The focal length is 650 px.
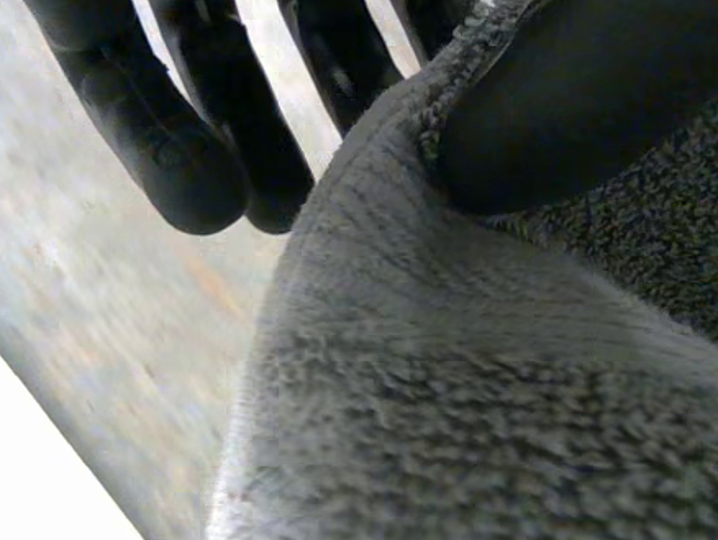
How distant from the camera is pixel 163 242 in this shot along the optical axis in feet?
2.396

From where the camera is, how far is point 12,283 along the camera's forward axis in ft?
2.512

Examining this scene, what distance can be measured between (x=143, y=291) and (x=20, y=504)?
24.3cm

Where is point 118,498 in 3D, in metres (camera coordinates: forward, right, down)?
(0.711, -0.257, 0.244)

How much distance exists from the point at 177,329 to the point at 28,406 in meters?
0.198

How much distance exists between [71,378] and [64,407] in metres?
0.034

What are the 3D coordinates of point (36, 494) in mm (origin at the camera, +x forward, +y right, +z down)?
(686, -331, 231)

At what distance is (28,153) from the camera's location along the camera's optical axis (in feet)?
2.424

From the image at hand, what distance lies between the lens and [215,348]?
710 mm

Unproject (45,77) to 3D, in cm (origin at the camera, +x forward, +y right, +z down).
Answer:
(71.2, -34.7, -21.3)

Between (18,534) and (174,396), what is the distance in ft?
0.621

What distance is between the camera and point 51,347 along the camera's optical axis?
0.752 meters

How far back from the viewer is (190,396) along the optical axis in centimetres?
70.7

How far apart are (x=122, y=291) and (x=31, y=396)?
163 mm

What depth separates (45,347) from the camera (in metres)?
0.755

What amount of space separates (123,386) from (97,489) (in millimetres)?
116

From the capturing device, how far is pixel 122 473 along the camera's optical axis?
716mm

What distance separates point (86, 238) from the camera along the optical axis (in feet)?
2.437
